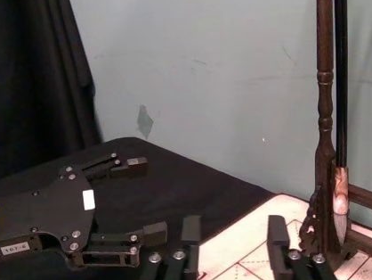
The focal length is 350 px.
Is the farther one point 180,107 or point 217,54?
point 180,107

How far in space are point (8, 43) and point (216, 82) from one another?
1.787 ft

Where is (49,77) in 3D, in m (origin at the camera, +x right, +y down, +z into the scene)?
(-0.315, -0.147, 0.835)

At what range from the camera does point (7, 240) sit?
263 millimetres

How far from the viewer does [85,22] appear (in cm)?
81.0

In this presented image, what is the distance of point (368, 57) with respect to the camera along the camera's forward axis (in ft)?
1.10

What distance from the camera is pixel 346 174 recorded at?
270mm

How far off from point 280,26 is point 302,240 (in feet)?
0.81

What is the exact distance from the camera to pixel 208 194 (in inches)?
20.44

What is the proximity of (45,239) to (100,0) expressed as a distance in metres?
0.58

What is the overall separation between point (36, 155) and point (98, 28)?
355 mm

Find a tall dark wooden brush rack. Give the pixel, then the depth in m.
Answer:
(324,82), 0.269 m

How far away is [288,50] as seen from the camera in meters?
0.41

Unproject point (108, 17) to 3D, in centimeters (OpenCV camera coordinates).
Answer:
(-15.6, -25.0, 71.6)

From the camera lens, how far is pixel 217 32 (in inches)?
19.43

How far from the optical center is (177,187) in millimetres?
555

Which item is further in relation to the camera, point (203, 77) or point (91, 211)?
point (203, 77)

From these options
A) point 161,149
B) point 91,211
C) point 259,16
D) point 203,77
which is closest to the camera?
point 91,211
